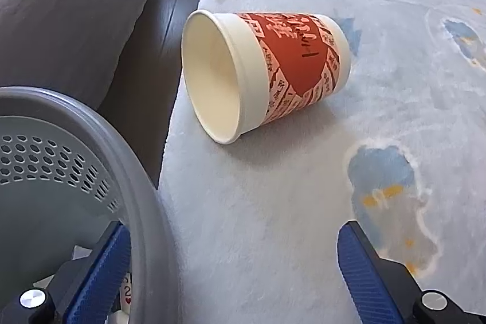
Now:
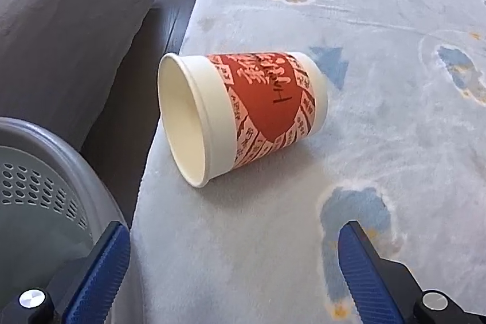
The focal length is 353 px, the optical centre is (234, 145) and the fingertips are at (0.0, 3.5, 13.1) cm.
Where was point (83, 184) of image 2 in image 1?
[110, 145]
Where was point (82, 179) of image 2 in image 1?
[108, 141]
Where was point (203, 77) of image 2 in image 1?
[236, 30]
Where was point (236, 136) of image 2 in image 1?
[268, 88]
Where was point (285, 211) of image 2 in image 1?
[314, 167]
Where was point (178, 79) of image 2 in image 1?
[207, 37]
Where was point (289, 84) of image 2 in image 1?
[315, 40]
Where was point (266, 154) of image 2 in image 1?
[293, 111]
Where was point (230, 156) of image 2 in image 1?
[262, 109]
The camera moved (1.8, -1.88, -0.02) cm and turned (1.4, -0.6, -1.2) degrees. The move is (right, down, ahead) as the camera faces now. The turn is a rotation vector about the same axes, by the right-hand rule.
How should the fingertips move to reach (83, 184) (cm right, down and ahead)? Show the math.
Match in image 1: (110, 145)
Lens distortion: too large to triangulate
Estimated depth ≈ 17.6 cm
Right of the camera ≈ -8.0 cm
Down from the camera ≈ 2.1 cm
Offset = (right, down, depth) − fingertips = (-8.0, 2.1, 17.6) − (0.0, 3.5, 13.1) = (-8.0, -1.4, 4.5) cm
Would closing now pinch that exact spot? no
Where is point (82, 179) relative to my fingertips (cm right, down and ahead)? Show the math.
Match in image 1: (108, 141)
Lens distortion: too large to triangulate
Estimated depth ≈ 17.8 cm
Right of the camera ≈ -8.2 cm
Down from the camera ≈ 1.8 cm
Offset = (right, down, depth) − fingertips = (-8.2, 1.8, 17.8) − (0.0, 3.5, 13.1) = (-8.2, -1.7, 4.7) cm
Would closing now pinch that exact spot? no
